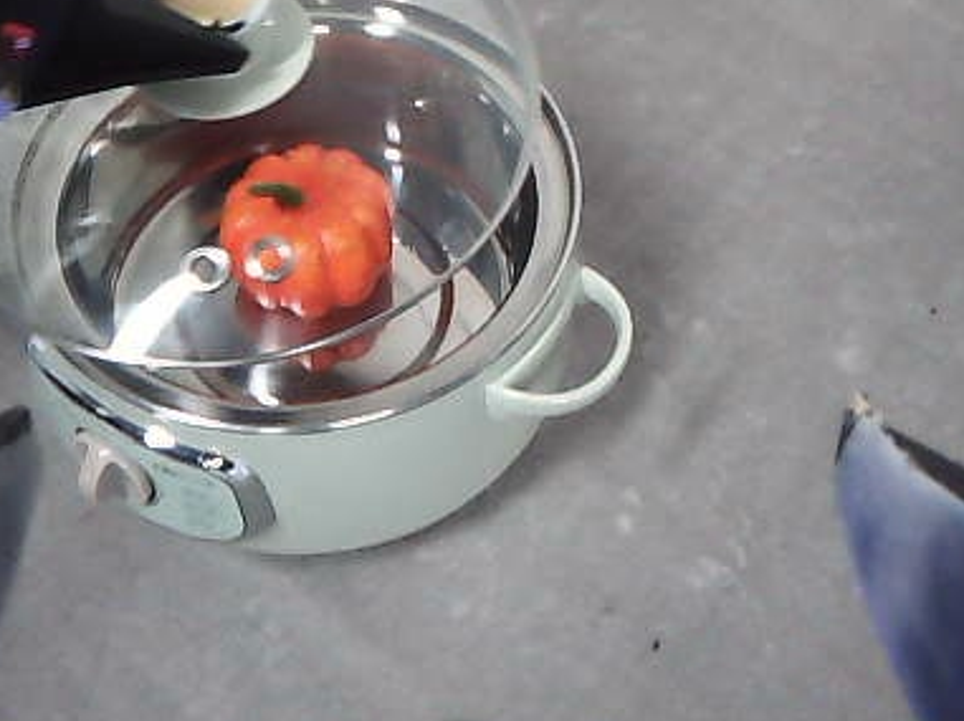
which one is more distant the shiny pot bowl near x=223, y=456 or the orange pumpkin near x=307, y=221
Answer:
the orange pumpkin
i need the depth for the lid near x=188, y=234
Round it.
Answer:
approx. 57 centimetres
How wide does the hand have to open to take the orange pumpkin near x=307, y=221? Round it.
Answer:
approx. 8 centimetres
